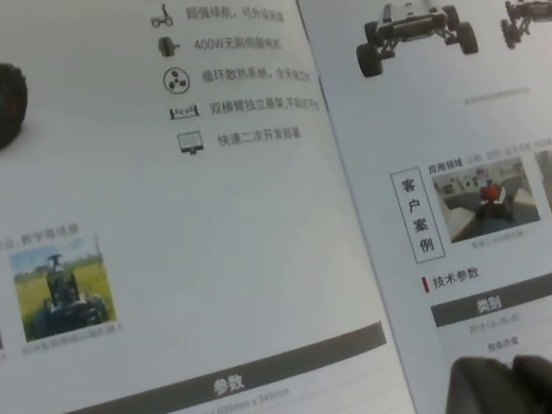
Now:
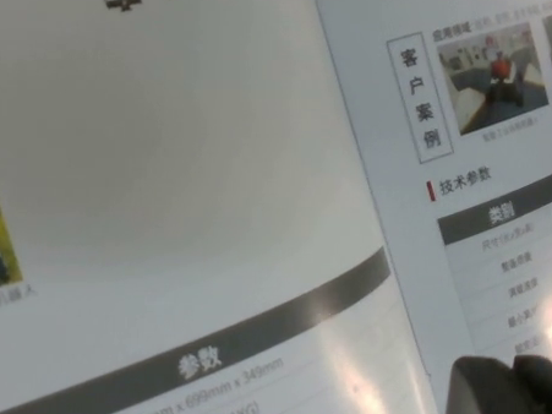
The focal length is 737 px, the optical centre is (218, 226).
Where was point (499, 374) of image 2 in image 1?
on the gripper
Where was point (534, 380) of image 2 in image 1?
on the gripper
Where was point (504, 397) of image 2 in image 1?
on the gripper
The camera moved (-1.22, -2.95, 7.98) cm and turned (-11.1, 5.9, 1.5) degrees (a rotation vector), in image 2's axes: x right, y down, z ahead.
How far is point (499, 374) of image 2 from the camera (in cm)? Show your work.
Match in image 1: it moves with the camera, so can't triangulate
Estimated depth ≈ 10.4 cm
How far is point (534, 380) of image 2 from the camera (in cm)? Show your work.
Match in image 1: it moves with the camera, so can't triangulate
Estimated depth ≈ 10.1 cm
